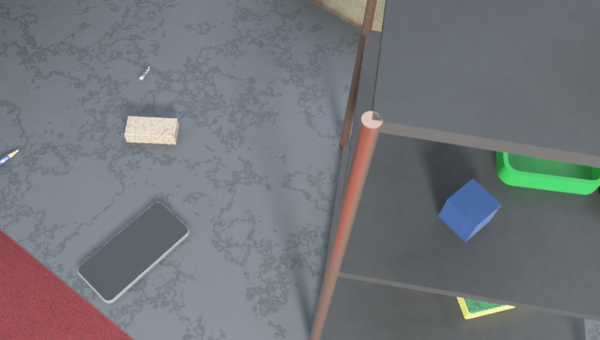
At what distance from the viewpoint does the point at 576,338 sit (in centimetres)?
84.4

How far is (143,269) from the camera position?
0.867 m

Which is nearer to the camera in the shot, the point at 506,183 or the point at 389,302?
the point at 506,183

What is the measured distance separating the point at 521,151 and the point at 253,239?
572 mm

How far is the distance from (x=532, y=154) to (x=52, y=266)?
707 millimetres

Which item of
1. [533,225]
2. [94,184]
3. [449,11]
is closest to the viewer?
[449,11]

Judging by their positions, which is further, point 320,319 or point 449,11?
point 320,319

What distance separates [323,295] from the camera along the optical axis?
64.8cm

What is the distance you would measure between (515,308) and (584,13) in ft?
1.741

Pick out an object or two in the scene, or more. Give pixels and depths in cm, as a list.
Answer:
- box (151, 129): 96.6 cm
- phone (133, 252): 87.9 cm
- block (469, 210): 60.1 cm

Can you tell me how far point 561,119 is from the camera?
389 mm

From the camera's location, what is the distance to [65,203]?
0.921m

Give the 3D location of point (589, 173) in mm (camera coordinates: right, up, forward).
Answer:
(313, -4, 670)

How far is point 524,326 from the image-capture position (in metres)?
0.849

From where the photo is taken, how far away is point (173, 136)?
3.157 feet

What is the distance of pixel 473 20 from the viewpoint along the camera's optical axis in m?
0.428

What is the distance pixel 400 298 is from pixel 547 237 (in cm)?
27.7

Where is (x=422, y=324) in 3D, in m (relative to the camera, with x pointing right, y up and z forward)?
(0.166, -0.210, 0.843)
